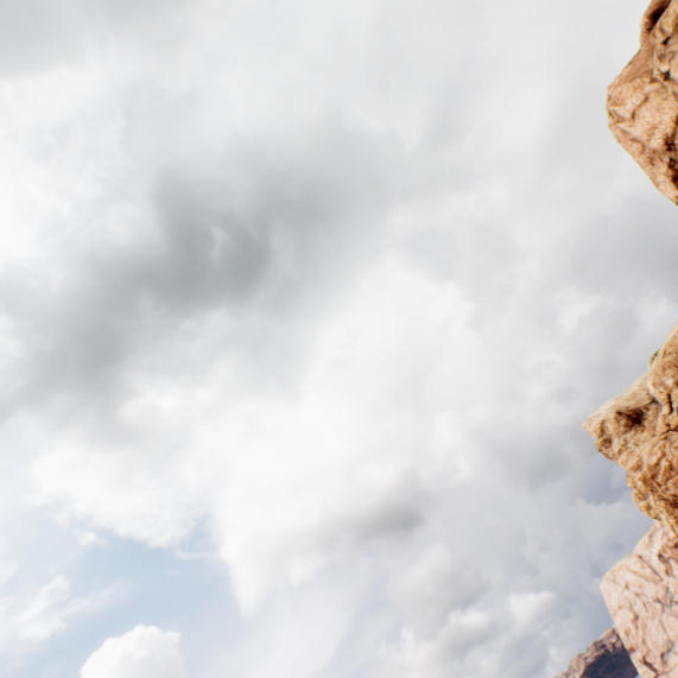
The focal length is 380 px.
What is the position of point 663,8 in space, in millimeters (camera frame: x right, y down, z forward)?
(14707, -14355, 17618)

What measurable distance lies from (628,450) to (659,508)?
8674 mm

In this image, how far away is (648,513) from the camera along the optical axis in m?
55.3

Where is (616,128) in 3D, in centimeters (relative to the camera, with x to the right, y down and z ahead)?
(1206, -866, 1650)

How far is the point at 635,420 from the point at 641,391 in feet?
21.6

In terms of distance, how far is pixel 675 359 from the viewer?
5411 cm

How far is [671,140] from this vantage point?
1428 centimetres

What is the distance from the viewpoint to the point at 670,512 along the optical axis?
5006 centimetres

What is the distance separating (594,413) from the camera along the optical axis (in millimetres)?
71618

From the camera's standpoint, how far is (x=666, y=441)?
5180cm

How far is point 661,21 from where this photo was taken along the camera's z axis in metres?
14.9

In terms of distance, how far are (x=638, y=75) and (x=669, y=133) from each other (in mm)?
2543

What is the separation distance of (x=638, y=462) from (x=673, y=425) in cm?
713

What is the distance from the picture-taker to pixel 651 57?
14391mm

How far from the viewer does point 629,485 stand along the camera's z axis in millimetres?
57211

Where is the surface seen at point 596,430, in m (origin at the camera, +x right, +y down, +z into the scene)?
(46.33, 16.24, 65.48)
